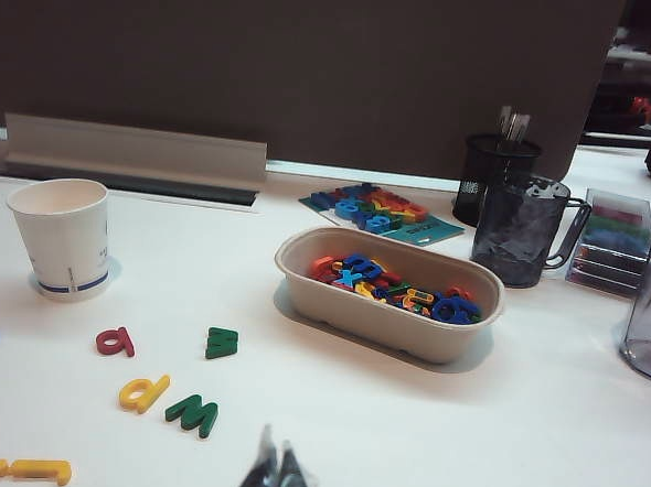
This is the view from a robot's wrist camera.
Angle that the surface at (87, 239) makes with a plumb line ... 8°
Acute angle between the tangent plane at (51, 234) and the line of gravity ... 9°
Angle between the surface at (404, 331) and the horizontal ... 74°
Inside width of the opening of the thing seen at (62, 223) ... 6.8 centimeters
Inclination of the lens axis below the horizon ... 27°
